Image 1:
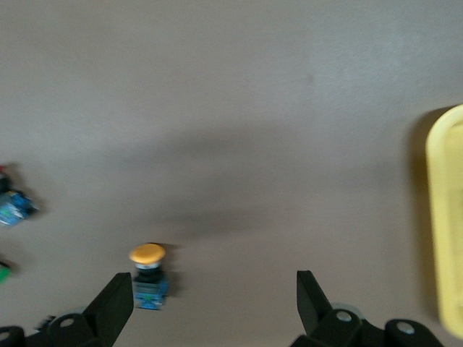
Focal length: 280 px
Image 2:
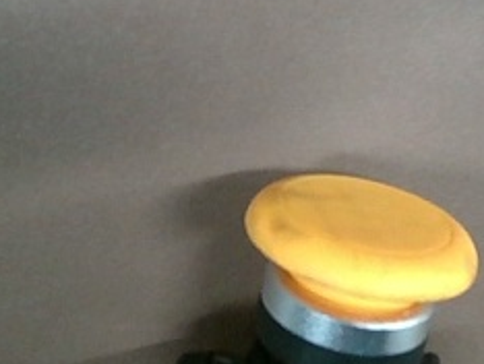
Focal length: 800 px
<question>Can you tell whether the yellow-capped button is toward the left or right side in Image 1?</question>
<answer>left</answer>
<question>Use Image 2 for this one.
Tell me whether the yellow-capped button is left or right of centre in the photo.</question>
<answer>right</answer>
